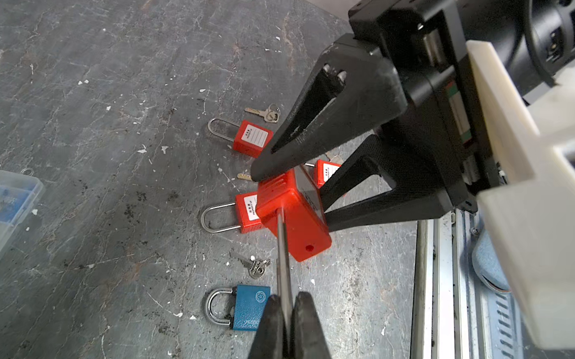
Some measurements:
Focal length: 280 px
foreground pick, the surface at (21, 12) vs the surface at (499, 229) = the surface at (499, 229)
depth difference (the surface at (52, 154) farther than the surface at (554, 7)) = 19.7 cm
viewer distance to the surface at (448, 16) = 9.4 cm
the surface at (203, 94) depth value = 40.5 cm
